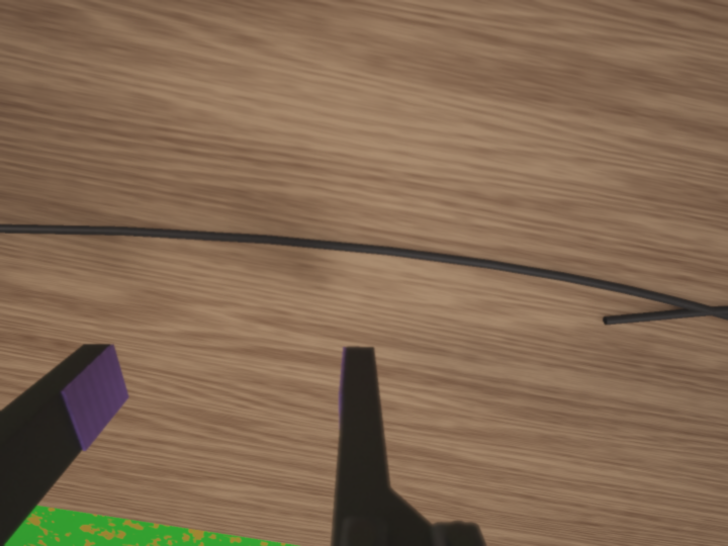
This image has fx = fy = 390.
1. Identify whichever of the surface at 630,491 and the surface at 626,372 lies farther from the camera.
the surface at 630,491
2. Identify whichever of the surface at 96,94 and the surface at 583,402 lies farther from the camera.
the surface at 583,402
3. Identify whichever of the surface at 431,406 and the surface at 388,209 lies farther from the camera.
the surface at 431,406
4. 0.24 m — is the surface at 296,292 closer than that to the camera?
yes
